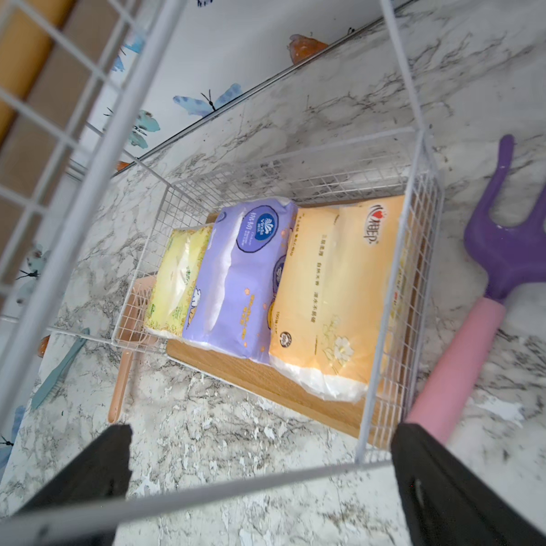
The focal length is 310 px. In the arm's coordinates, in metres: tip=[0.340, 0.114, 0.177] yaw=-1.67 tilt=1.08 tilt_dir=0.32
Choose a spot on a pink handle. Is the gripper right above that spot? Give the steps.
Pink handle: at (460, 371)
Where the gripper would land: (366, 444)
Gap right in the picture ≈ 0.047 m
Gap up in the picture ≈ 0.039 m
Picture right, in the arm's axes = (cos(yaw), sin(yaw)) = (cos(-1.67), sin(-1.67)) = (-0.099, -0.995)
Picture up, in the arm's axes = (-sin(yaw), cos(yaw)) = (0.995, -0.099)
Move = gap right × picture right + gap up × picture up = 0.047 × (-0.099, -0.995) + 0.039 × (0.995, -0.099) = (0.034, -0.051) m
Target = tip + move = (0.340, 0.114) + (0.034, -0.051) = (0.374, 0.063) m
Length of the move = √(0.034² + (-0.051)²) = 0.061 m
Lined up (within 0.02 m)? 0.061 ≥ 0.02, so no
